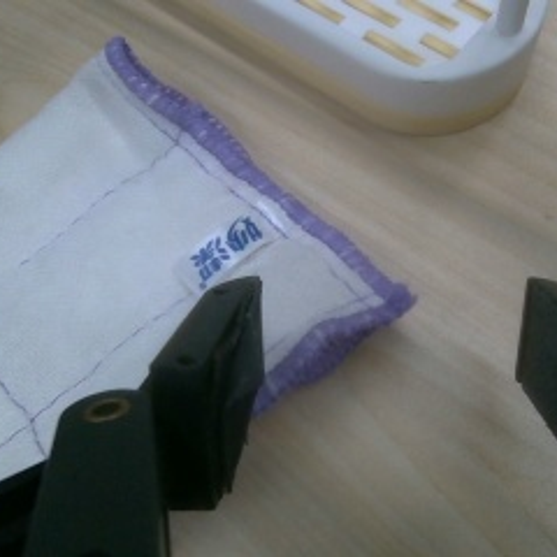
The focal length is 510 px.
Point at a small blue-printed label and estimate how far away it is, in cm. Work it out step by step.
Pixel: (235, 242)
Edges: (187, 279), (256, 225)
Apparent size = √((256 - 187)² + (279 - 225)²) = 88 px
Real size ≈ 2.4 cm
Distance = focal length × real size / apparent size = 510 × 2.4 / 88 = 13.9 cm
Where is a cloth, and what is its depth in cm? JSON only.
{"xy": [26, 293], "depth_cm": 14.8}
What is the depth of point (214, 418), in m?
0.069
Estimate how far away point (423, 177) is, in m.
0.154
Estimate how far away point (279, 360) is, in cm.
11.2
